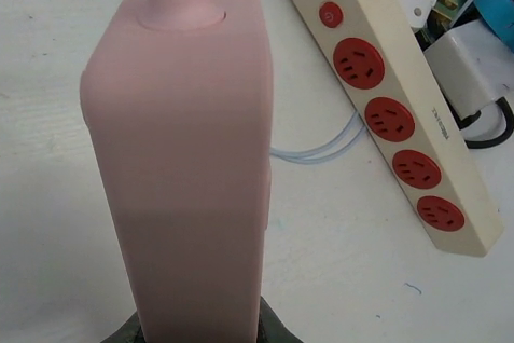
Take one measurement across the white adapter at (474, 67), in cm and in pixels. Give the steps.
Physical size: about 5.5 cm
Edges: (453, 30), (494, 101)
Size in the image = sqrt((494 - 453)^2 + (101 - 30)^2) = 82 px
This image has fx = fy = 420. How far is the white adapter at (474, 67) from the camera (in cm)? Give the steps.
Distance = focal length * physical size / size in the image = 420 * 5.5 / 82 = 28.2 cm
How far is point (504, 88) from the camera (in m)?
0.28
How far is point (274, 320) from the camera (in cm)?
11.4
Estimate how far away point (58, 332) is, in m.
0.22
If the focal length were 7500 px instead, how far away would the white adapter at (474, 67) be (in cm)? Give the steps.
Distance = focal length * physical size / size in the image = 7500 * 5.5 / 82 = 503.0 cm
